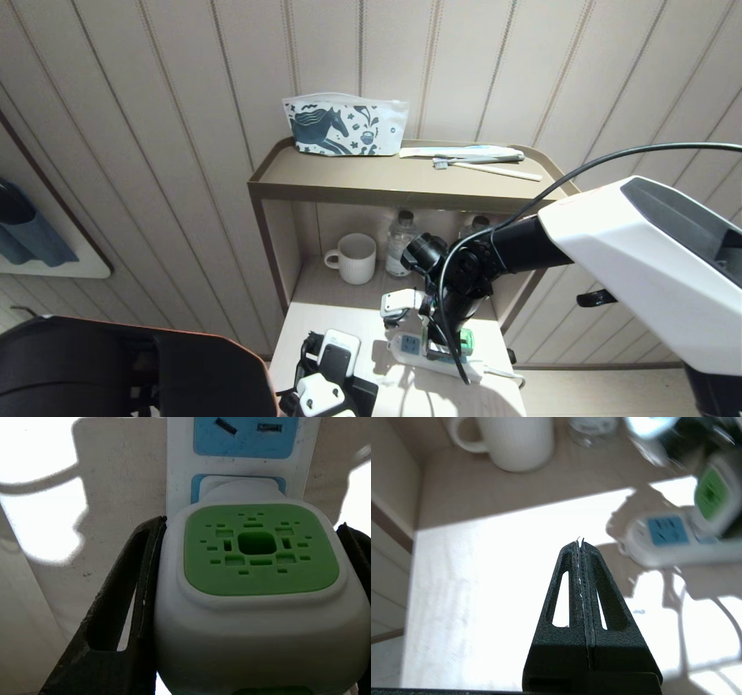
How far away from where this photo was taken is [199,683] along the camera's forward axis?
78 mm

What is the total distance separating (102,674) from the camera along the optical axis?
0.070 metres

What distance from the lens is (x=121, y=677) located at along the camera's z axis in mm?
69

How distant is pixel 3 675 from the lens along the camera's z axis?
1568mm

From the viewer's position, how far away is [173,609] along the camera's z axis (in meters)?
0.079

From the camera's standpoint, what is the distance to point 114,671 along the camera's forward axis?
7.0cm

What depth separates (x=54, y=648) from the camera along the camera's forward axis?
1.457 m
